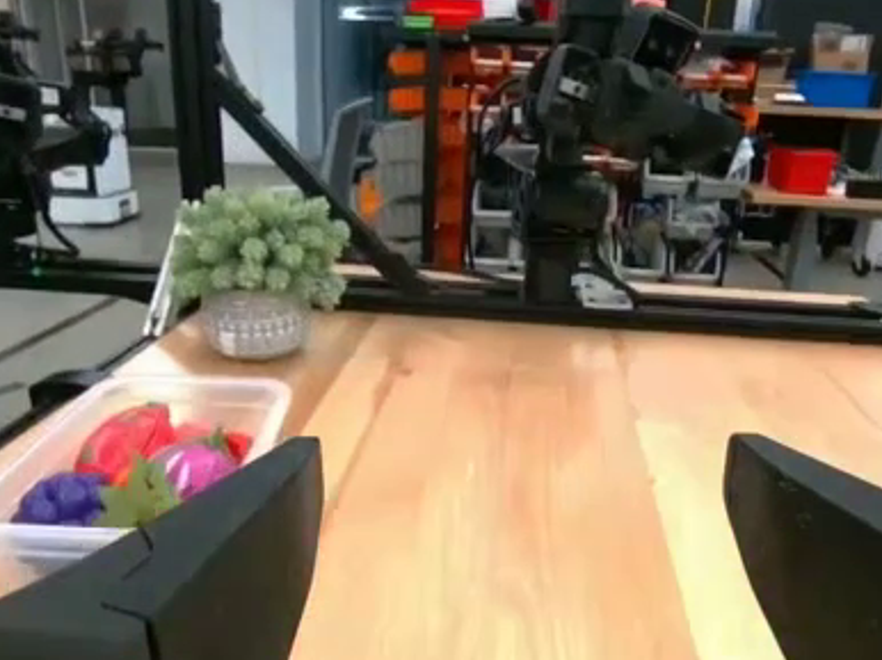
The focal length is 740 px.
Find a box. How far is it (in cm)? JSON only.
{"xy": [842, 46], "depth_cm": 443.7}
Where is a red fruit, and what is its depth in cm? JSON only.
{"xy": [135, 435], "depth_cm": 39.6}
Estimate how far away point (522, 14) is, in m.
2.238
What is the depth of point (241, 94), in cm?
71.5
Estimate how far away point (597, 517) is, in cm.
42.8
